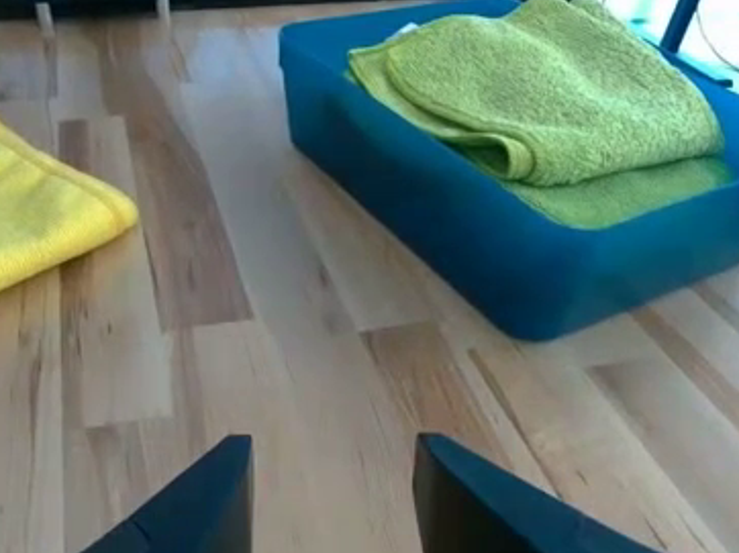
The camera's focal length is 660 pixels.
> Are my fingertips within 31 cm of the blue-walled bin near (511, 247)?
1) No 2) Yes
2)
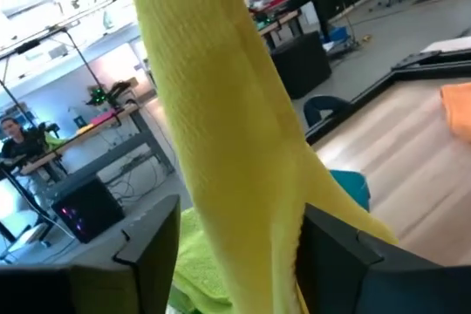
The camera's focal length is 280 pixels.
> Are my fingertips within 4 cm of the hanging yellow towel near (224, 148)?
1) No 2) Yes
2)
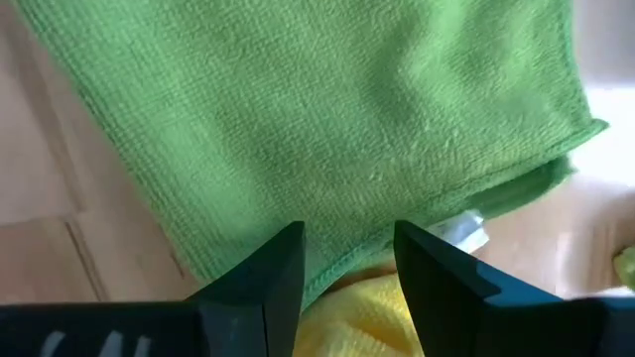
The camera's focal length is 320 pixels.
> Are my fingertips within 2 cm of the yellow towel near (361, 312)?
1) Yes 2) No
2)
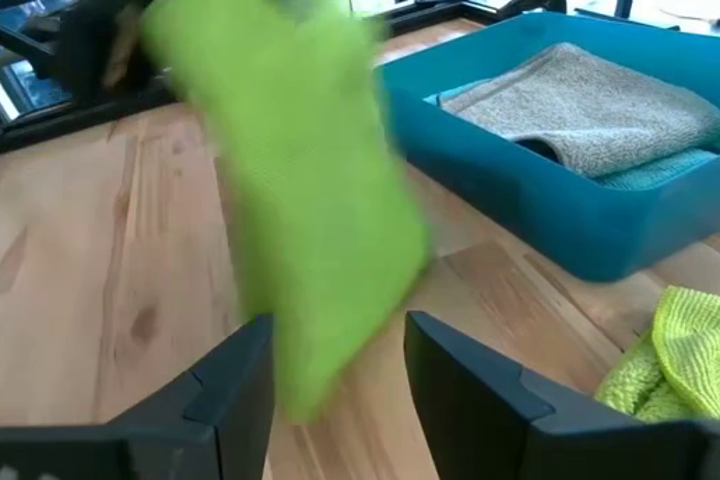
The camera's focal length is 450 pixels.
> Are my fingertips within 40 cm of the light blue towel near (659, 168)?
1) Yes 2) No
1)
